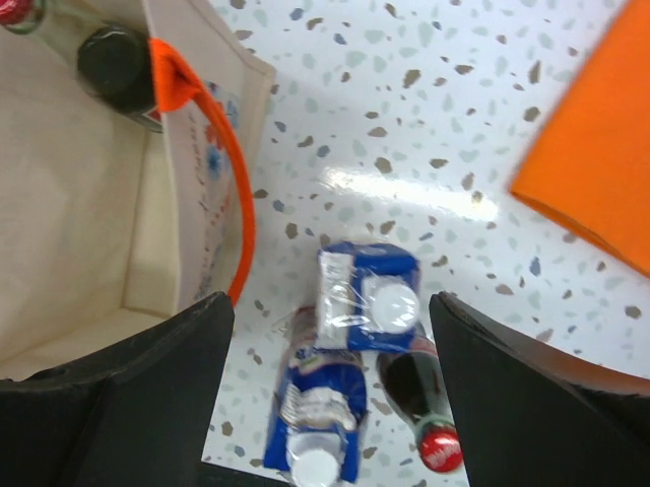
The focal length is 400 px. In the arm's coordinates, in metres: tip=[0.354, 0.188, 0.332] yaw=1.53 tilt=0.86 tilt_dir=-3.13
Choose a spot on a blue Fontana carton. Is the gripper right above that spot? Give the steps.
Blue Fontana carton: pixel (369, 281)
Going straight down, the gripper lands at: (340, 277)
Gap right in the picture ≈ 0.017 m
Gap up in the picture ≈ -0.002 m
Picture right, in the arm's axes = (cos(yaw), sin(yaw)) = (cos(1.53), sin(1.53)) = (0.041, 0.999)
Picture up, in the arm's axes = (-sin(yaw), cos(yaw)) = (-0.999, 0.041)
Move = gap right · picture right + gap up · picture up = 0.017 · (0.041, 0.999) + (-0.002) · (-0.999, 0.041) = (0.003, 0.017) m
New position = tip + move = (0.354, 0.188) + (0.003, 0.017) = (0.357, 0.205) m
Length of the move = √(0.003² + 0.017²) = 0.017 m
Lined up (within 0.02 m)? 0.017 < 0.02, so yes
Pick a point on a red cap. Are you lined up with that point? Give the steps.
Red cap: pixel (441, 454)
Going straight down, the gripper lands at: (340, 277)
Gap right in the picture ≈ 0.059 m
Gap up in the picture ≈ -0.101 m
Picture right, in the arm's axes = (cos(yaw), sin(yaw)) = (cos(1.53), sin(1.53)) = (0.041, 0.999)
Picture up, in the arm's axes = (-sin(yaw), cos(yaw)) = (-0.999, 0.041)
Move = gap right · picture right + gap up · picture up = 0.059 · (0.041, 0.999) + (-0.101) · (-0.999, 0.041) = (0.103, 0.055) m
New position = tip + move = (0.354, 0.188) + (0.103, 0.055) = (0.457, 0.243) m
Length of the move = √(0.103² + 0.055²) = 0.117 m
Lined up (within 0.02 m)? 0.117 ≥ 0.02, so no
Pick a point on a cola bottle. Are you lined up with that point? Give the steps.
Cola bottle: pixel (411, 375)
Going straight down, the gripper lands at: (340, 277)
Gap right in the picture ≈ 0.051 m
Gap up in the picture ≈ -0.081 m
Picture right, in the arm's axes = (cos(yaw), sin(yaw)) = (cos(1.53), sin(1.53)) = (0.041, 0.999)
Picture up, in the arm's axes = (-sin(yaw), cos(yaw)) = (-0.999, 0.041)
Move = gap right · picture right + gap up · picture up = 0.051 · (0.041, 0.999) + (-0.081) · (-0.999, 0.041) = (0.083, 0.048) m
New position = tip + move = (0.354, 0.188) + (0.083, 0.048) = (0.437, 0.236) m
Length of the move = √(0.083² + 0.048²) = 0.096 m
Lined up (within 0.02 m)? 0.096 ≥ 0.02, so no
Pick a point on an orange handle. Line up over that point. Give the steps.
Orange handle: pixel (177, 83)
Going straight down, the gripper lands at: (340, 277)
Gap right in the picture ≈ -0.089 m
Gap up in the picture ≈ 0.108 m
Picture right, in the arm's axes = (cos(yaw), sin(yaw)) = (cos(1.53), sin(1.53)) = (0.041, 0.999)
Picture up, in the arm's axes = (-sin(yaw), cos(yaw)) = (-0.999, 0.041)
Move = gap right · picture right + gap up · picture up = -0.089 · (0.041, 0.999) + 0.108 · (-0.999, 0.041) = (-0.112, -0.084) m
New position = tip + move = (0.354, 0.188) + (-0.112, -0.084) = (0.242, 0.104) m
Length of the move = √((-0.112)² + (-0.084)²) = 0.140 m
Already lined up (within 0.02 m)? 0.140 ≥ 0.02, so no
